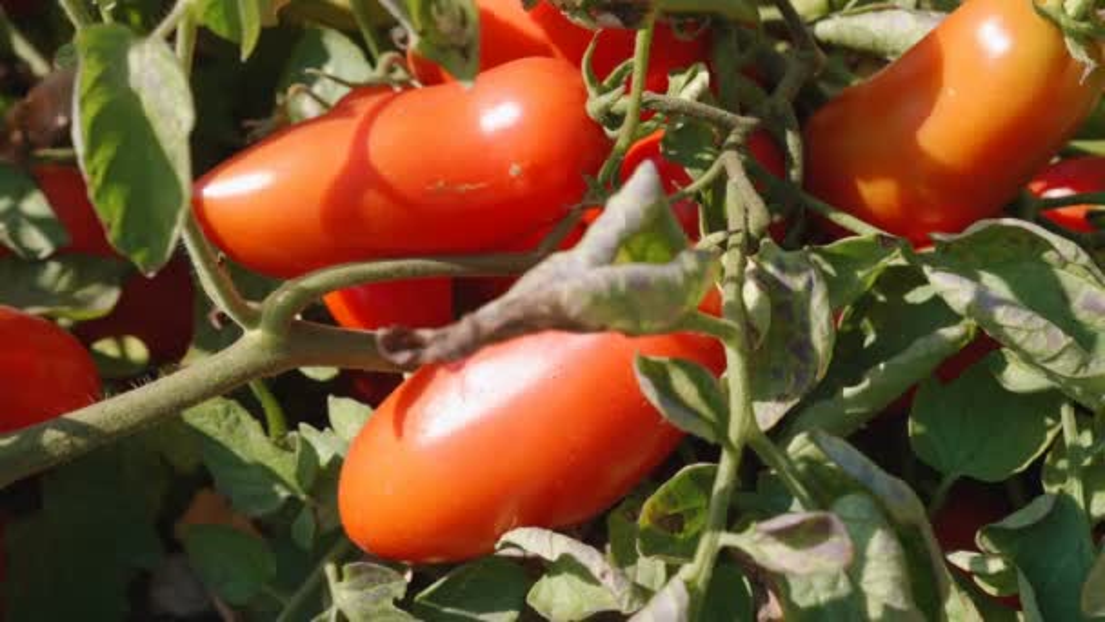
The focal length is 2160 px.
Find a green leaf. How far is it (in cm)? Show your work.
Position in the image: (133, 140)
Edge pixels: (119, 26), (151, 273)
Apparent span = √((151 - 119)² + (273 - 26)²) = 249 px
Physical span ≈ 4.5 cm
Distance from the camera = focal length · physical span / apparent span = 2160 · 4.5 / 249 = 39.0 cm
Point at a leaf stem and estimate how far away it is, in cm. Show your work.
Position in the image: (633, 100)
Edge pixels: (609, 184), (653, 11)
Apparent span = √((653 - 609)² + (184 - 11)²) = 179 px
Physical span ≈ 3.6 cm
Distance from the camera = focal length · physical span / apparent span = 2160 · 3.6 / 179 = 43.4 cm
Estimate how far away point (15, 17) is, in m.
0.582
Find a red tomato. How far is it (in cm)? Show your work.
Position in the image: (409, 171)
Edge pixels: (202, 222), (598, 128)
Apparent span = √((598 - 202)² + (222 - 128)²) = 407 px
Physical span ≈ 8.6 cm
Distance from the camera = focal length · physical span / apparent span = 2160 · 8.6 / 407 = 45.6 cm
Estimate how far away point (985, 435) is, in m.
0.463
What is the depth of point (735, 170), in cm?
46.0
